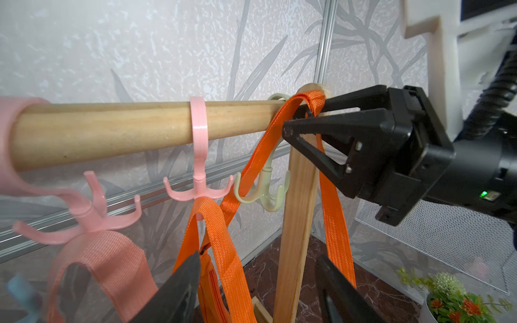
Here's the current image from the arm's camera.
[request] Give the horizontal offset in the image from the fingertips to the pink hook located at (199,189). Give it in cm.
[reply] Left by 6.0 cm
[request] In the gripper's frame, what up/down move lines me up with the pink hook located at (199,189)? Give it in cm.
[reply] Down by 2.2 cm
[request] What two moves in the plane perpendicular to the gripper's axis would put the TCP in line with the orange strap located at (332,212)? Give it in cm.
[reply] Right by 7.5 cm; down by 3.6 cm
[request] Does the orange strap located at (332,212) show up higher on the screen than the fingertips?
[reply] Yes
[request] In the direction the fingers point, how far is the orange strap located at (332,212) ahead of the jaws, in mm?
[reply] Around 76 mm
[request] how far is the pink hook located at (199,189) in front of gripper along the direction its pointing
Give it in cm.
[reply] Around 9.2 cm
